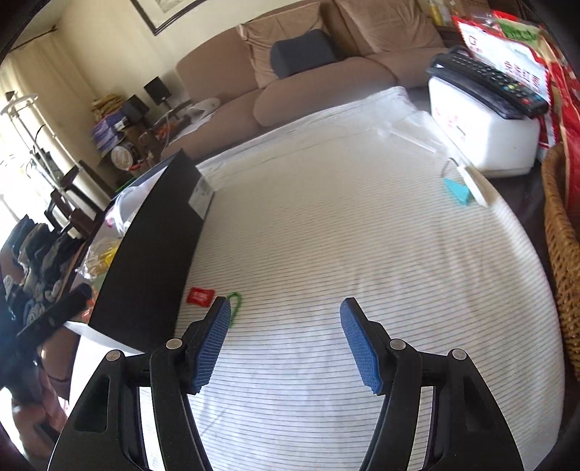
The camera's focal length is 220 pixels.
farther from camera: the surface at column 408, row 300 or the surface at column 460, row 155?
=> the surface at column 460, row 155
which one is more distant the surface at column 299, row 255 or the surface at column 426, row 400
=> the surface at column 299, row 255
Measure the straight-line distance from the surface at column 460, row 155 to the surface at column 299, row 255. Measure in cm.
=> 25.4 centimetres
